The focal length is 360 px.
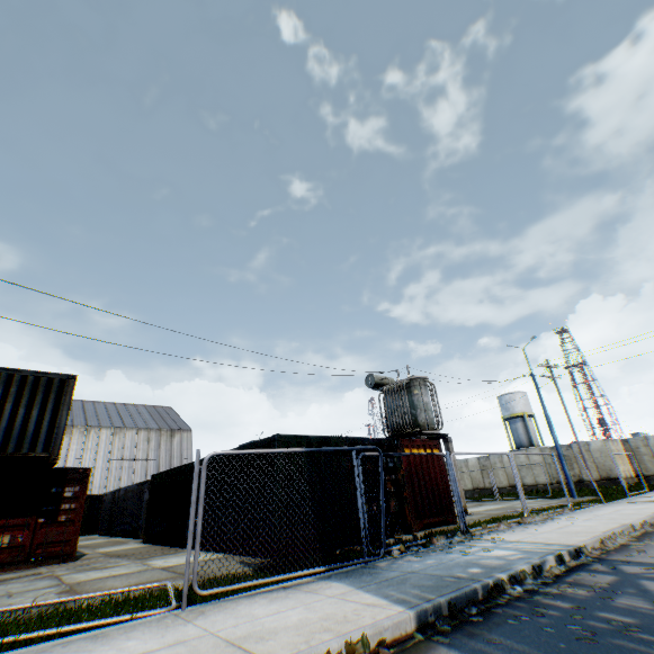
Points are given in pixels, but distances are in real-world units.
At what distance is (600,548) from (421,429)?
32.2ft

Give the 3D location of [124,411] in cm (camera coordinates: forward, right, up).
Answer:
(5382, -3033, -1290)

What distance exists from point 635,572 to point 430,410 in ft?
40.1

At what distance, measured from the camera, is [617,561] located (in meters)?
6.90

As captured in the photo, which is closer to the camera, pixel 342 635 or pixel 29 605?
pixel 342 635

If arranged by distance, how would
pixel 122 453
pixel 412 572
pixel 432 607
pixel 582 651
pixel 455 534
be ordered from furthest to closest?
pixel 122 453
pixel 455 534
pixel 412 572
pixel 432 607
pixel 582 651

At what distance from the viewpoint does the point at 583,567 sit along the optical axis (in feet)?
21.7

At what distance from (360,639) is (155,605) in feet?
12.7

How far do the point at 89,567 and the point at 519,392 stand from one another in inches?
2129

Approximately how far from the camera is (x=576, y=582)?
227 inches

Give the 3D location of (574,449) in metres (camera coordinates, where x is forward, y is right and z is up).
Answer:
(30.35, 20.56, -10.34)

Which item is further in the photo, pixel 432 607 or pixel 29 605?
pixel 29 605

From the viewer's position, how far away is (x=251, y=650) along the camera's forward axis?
368 centimetres

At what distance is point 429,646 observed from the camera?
3.92 metres

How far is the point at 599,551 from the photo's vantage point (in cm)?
785

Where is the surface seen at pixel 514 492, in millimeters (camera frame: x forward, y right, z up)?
(30200, 15526, -13818)

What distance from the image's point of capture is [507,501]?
25069mm

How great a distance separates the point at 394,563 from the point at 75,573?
861 centimetres

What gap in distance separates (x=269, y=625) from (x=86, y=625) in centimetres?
273

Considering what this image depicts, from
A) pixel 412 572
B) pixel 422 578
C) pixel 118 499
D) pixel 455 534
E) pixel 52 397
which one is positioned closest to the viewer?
pixel 422 578

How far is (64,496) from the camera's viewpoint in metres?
12.9

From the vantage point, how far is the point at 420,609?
177 inches

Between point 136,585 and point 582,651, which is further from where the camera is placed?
point 136,585
